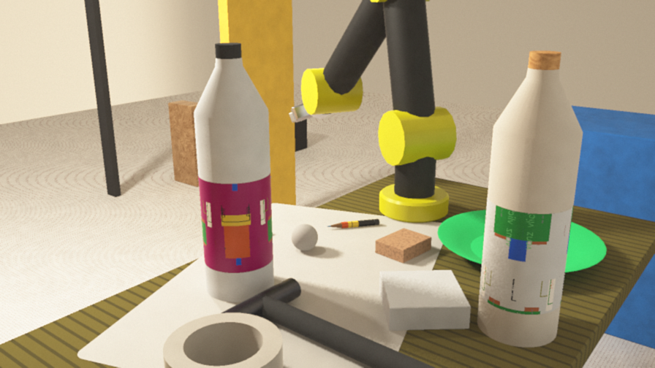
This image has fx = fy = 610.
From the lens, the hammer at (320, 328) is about 65 centimetres away.
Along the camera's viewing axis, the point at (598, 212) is 106 centimetres out.
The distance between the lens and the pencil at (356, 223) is 99 centimetres.
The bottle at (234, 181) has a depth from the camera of 71 centimetres.
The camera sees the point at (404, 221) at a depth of 101 centimetres.
